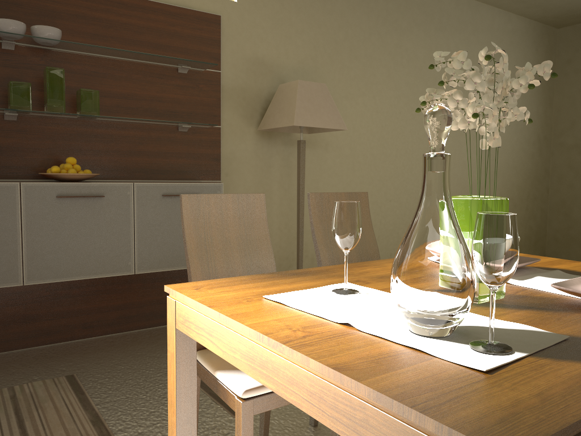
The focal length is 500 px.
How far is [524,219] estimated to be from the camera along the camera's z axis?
6.29 meters

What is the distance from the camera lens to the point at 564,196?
21.0 feet

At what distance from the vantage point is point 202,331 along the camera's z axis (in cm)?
118

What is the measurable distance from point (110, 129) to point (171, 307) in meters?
2.31

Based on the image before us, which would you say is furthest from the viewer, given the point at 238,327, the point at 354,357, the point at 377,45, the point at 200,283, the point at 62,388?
the point at 377,45

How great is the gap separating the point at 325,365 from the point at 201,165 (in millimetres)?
3050

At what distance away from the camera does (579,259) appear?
248 inches

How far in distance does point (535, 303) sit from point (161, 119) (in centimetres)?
287

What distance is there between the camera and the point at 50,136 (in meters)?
3.11

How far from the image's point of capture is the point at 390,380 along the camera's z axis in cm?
73

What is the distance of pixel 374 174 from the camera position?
4.76 m

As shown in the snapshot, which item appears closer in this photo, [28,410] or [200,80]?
[28,410]

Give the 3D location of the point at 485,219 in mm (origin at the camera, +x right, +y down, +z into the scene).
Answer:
(321, 2, 827)

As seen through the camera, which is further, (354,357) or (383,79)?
(383,79)

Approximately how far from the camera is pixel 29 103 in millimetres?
2844

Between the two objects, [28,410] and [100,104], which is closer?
[28,410]

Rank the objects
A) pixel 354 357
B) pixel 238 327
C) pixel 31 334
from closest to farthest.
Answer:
pixel 354 357 → pixel 238 327 → pixel 31 334

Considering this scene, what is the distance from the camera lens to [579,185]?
626 centimetres

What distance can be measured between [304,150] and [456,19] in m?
2.66

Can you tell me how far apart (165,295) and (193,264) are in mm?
1956

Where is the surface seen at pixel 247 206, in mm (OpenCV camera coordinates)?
(-169, -45, 1954)

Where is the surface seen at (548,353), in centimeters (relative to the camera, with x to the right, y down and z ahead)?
(44, 23, 86)

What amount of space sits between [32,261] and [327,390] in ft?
8.15
